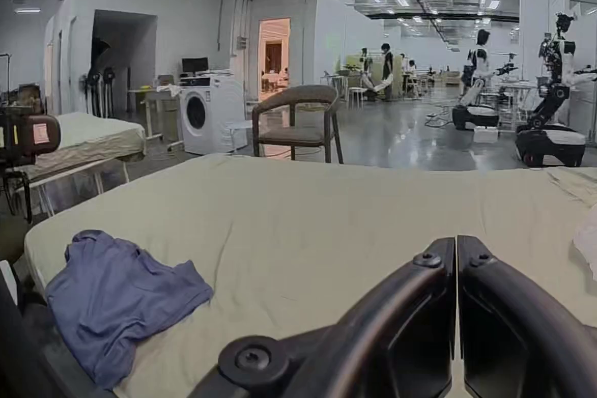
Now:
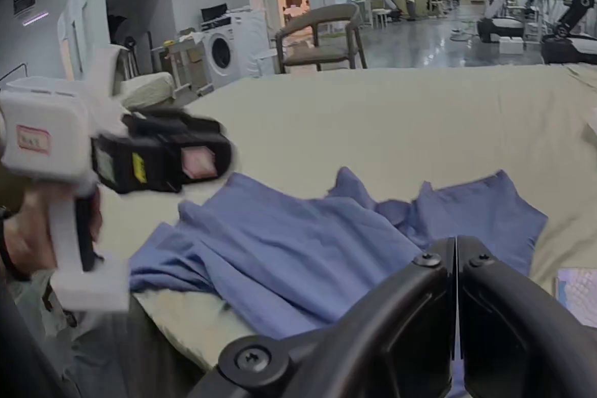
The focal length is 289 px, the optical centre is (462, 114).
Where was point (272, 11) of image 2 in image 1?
[251, 74]
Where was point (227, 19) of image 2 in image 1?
[206, 79]
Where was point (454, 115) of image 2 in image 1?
[439, 233]
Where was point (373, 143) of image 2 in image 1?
[357, 264]
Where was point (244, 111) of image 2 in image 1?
[217, 199]
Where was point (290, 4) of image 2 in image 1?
[269, 69]
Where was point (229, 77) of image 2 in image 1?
[201, 139]
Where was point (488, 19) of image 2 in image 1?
[464, 106]
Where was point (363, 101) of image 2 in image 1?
[342, 208]
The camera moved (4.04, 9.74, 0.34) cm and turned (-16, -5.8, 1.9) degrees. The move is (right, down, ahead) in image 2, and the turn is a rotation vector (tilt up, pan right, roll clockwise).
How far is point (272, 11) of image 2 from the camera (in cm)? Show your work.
Same point in image 1: (251, 74)
Lens distortion: too large to triangulate
Depth: about 676.2 cm
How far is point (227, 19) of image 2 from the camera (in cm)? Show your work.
Same point in image 1: (206, 79)
Lens distortion: too large to triangulate
Depth: about 223.9 cm
